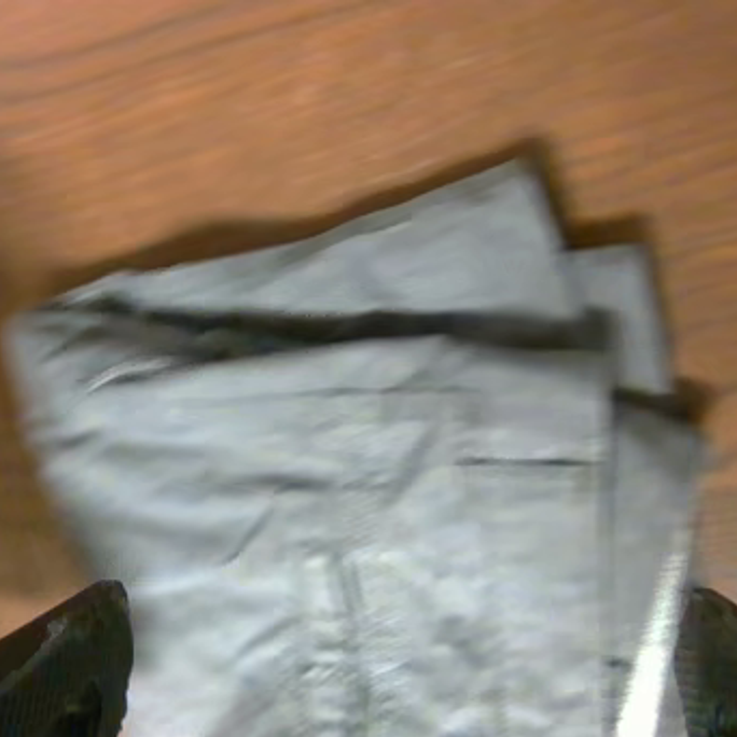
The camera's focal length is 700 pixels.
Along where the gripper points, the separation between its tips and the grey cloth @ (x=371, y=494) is 6.2 inches.
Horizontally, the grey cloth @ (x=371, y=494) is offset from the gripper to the left.
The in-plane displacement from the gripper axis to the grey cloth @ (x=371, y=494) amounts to 0.5 inches to the left and 3.1 inches down.
